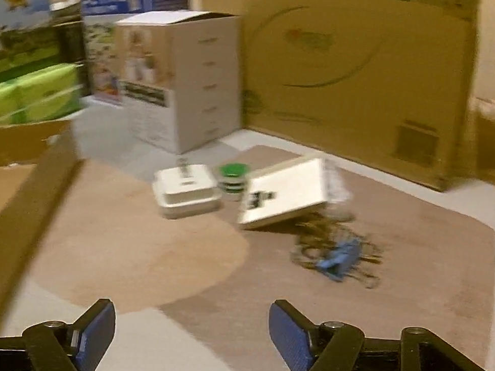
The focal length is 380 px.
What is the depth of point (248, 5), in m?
0.465
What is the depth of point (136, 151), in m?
0.530
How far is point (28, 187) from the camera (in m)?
0.352
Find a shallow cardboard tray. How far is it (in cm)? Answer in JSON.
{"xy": [298, 187], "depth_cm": 37.2}
